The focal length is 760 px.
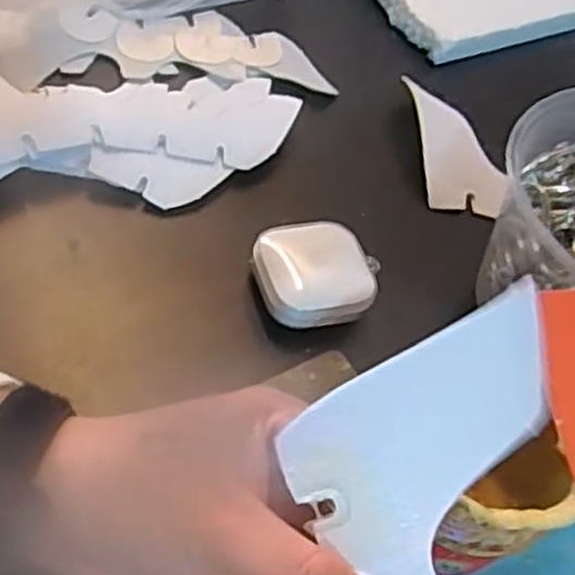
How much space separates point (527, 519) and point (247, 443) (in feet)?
0.326

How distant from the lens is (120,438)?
0.232m

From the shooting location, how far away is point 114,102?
419mm

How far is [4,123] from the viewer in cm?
37.6

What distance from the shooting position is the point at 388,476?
0.205m

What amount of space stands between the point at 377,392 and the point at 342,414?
11 mm

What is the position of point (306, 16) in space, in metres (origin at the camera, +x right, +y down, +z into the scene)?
(0.009, -0.181, 0.533)

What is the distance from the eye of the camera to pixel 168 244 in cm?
39.4

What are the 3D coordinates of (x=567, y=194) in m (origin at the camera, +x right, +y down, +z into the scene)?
(0.121, -0.041, 0.380)

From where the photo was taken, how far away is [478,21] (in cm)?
53.7

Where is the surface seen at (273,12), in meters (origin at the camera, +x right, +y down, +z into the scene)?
(-0.013, -0.184, 0.527)

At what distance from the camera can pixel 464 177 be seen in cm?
45.1

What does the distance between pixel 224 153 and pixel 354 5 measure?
19.8 cm

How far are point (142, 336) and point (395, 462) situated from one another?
0.596 ft

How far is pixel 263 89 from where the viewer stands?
0.458 m

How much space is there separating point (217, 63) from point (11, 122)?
148 millimetres

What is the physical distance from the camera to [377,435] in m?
0.207
